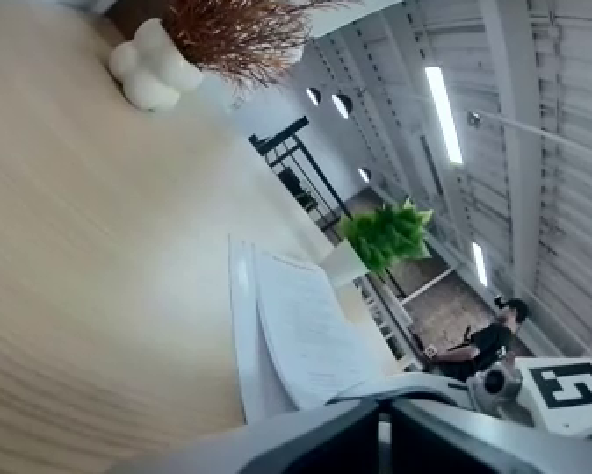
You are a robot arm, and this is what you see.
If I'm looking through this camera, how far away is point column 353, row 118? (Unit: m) 5.086 metres.
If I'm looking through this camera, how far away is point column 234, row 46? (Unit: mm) 302 millimetres.
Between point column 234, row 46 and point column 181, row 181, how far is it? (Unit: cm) 16.9 centimetres.
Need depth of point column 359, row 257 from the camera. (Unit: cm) 61.3 centimetres.
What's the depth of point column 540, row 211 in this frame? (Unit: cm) 231.0 centimetres.
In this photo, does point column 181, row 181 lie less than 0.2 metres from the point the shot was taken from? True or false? False.
